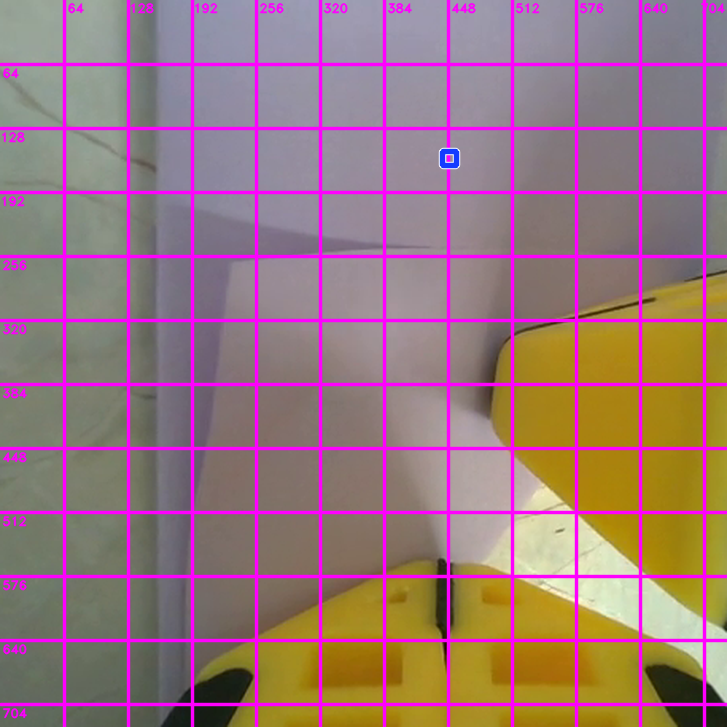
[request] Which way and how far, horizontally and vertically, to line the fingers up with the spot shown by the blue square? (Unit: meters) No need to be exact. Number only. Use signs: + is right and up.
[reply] +0.00, +0.06
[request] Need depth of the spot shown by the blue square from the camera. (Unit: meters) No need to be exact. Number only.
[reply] 0.08
